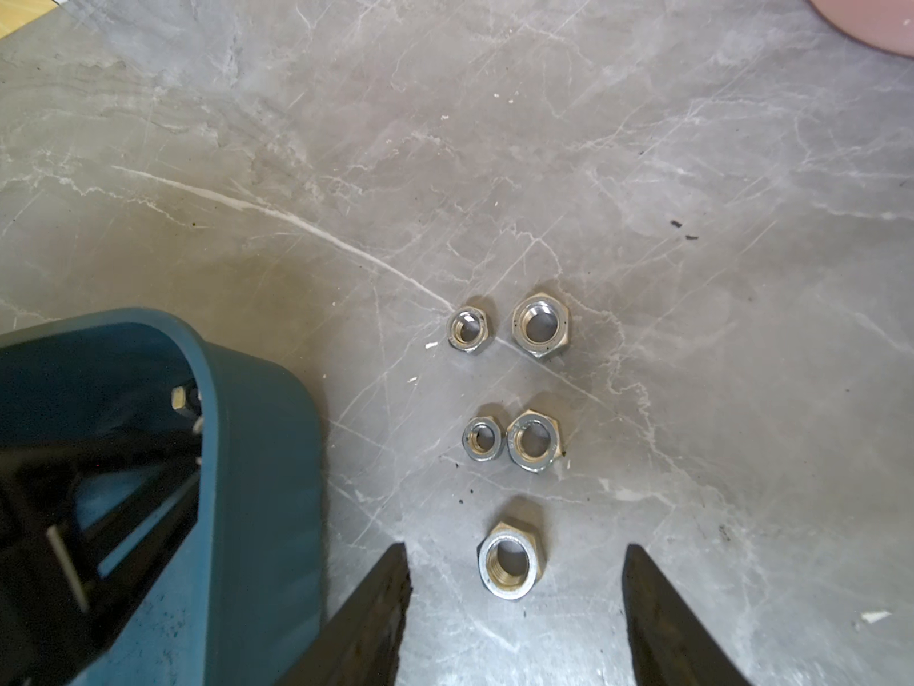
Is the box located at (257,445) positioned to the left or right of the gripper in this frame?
Left, as far as I can tell.

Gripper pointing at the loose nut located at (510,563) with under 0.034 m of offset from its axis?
No

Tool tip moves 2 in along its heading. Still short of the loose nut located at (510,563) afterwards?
No

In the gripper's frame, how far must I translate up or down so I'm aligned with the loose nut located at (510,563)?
It's 2.1 in down in the gripper's frame.

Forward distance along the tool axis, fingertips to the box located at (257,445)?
That'd be 1.8 in.

